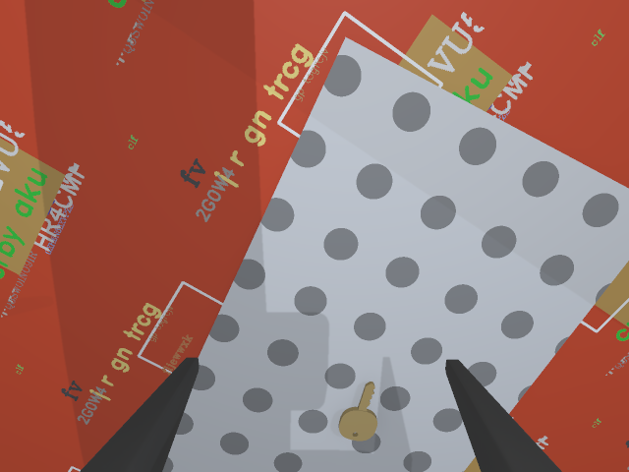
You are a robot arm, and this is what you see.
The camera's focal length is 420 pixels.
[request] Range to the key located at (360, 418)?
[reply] Approx. 29.6 centimetres
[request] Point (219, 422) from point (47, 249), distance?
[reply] Approx. 16.3 centimetres
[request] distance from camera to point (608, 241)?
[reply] Approx. 25.7 centimetres
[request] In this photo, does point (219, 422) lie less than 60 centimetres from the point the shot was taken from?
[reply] Yep
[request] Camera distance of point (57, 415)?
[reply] Approx. 30.2 centimetres
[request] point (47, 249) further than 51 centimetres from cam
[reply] Nope
